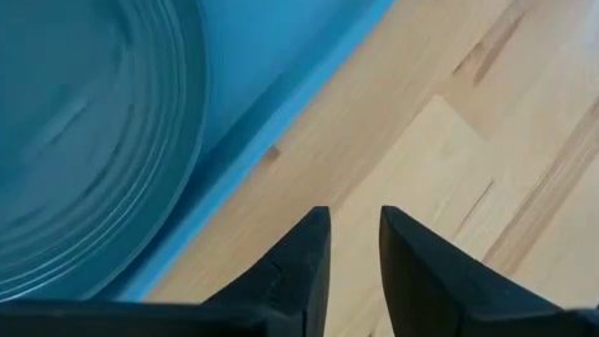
Which object has the greater depth, point <552, 246> or point <80, 276>?

Point <552, 246>

How far is point <176, 149> away from the plate at <31, 112>?

Approximately 7.2 cm

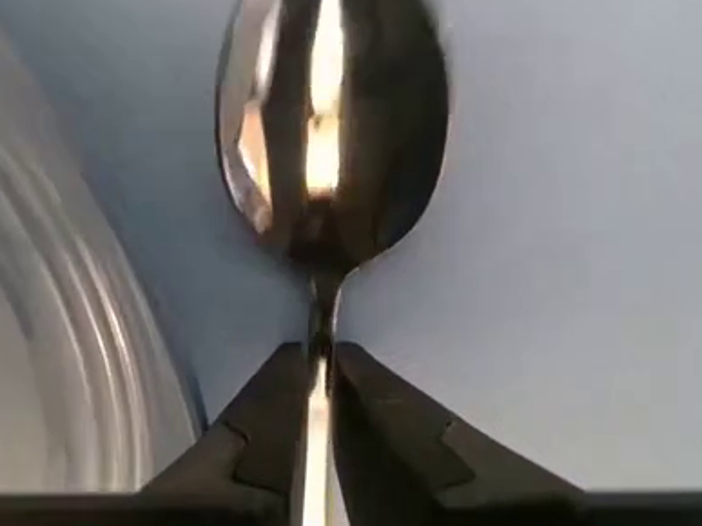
Which object has the greater depth, the spoon at <327, 93> or point <155, 383>?

Point <155, 383>

How far is the spoon at <327, 93> away from point <129, 68>?

Approximately 3.3 cm

